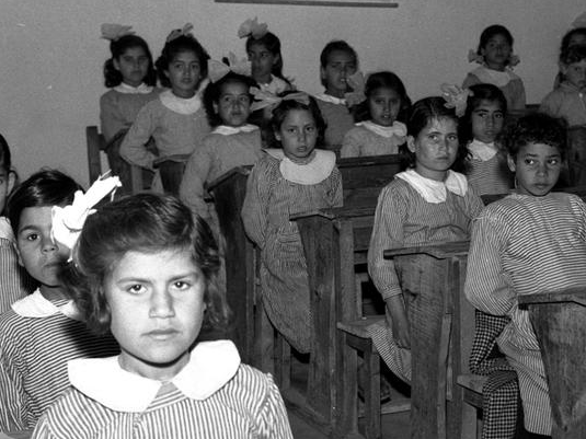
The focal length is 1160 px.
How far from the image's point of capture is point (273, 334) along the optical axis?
493cm

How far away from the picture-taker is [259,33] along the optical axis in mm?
7821

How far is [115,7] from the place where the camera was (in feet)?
26.2

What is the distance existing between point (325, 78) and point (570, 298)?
16.3 feet

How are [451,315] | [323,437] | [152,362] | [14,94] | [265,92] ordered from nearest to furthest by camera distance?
[152,362] → [451,315] → [323,437] → [265,92] → [14,94]

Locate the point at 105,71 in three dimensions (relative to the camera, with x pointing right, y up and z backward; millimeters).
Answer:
(-1245, 984, -7745)

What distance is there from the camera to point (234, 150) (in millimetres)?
5856

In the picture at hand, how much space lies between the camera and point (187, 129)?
685cm

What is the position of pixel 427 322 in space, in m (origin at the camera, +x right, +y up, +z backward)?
(0.42, -0.32, -3.65)

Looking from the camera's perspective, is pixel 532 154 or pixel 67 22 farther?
pixel 67 22

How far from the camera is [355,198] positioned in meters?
5.17

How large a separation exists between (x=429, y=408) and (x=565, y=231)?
27.8 inches

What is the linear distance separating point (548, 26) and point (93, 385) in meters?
8.00

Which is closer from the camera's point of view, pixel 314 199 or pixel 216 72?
pixel 314 199

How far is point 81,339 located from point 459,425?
55.3 inches

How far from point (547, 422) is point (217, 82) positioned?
333 cm

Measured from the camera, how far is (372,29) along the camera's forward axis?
339 inches

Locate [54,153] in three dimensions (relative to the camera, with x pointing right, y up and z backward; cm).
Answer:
(-166, 46, -812)

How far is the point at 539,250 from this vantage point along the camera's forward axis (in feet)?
11.4

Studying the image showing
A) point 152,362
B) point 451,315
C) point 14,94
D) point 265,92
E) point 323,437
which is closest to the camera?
point 152,362

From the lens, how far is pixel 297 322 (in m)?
4.68

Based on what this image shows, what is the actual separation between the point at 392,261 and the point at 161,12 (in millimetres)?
4635

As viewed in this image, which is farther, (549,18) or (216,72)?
(549,18)
